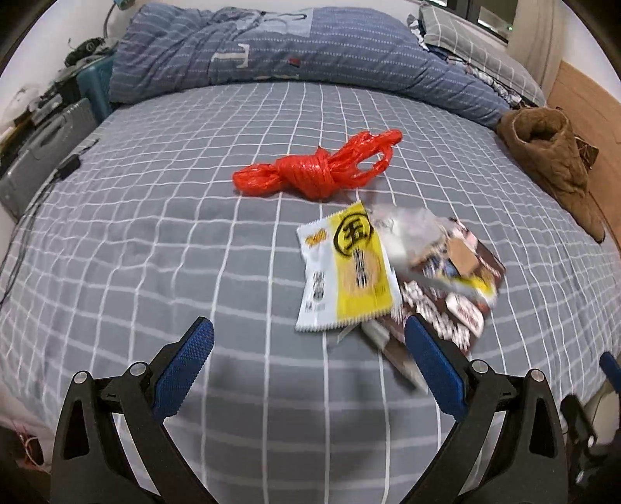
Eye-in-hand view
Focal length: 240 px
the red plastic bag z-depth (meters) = 0.25
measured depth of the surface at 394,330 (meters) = 0.16
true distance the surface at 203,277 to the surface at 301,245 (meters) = 0.10
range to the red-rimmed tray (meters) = Not in this picture
